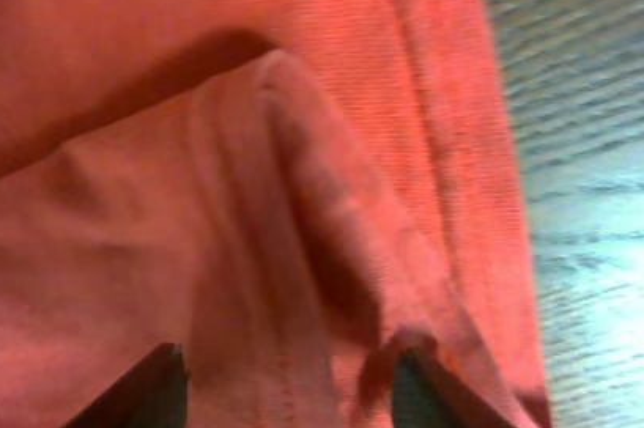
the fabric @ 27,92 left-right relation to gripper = left
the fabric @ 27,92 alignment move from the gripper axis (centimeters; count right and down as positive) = -5.4, -4.5
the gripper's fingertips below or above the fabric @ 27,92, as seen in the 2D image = below
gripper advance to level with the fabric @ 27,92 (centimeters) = 3.2
